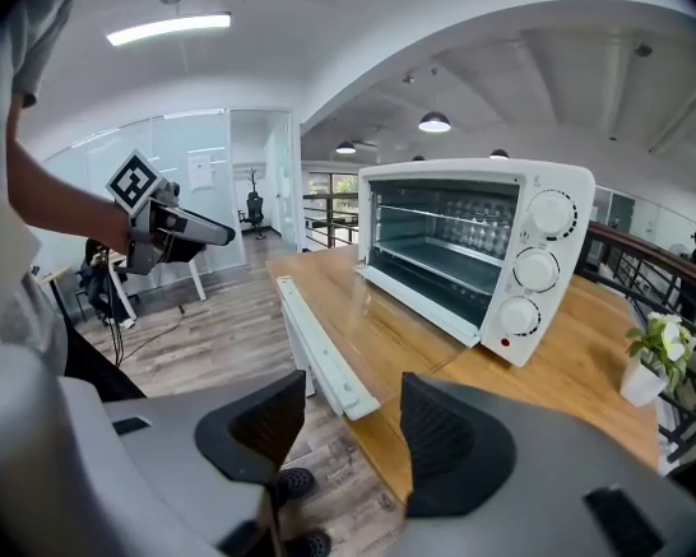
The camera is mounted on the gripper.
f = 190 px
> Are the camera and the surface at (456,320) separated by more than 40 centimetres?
No
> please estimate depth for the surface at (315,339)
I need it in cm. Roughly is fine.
Close to 24 centimetres.
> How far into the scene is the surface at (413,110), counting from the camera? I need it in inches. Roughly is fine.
About 137 inches from the camera.
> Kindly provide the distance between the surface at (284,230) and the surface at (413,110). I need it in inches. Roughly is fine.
Approximately 161 inches.
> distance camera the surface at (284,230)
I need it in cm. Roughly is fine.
The camera is 384 centimetres from the surface at (284,230).
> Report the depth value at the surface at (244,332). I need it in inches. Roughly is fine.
58 inches, roughly.
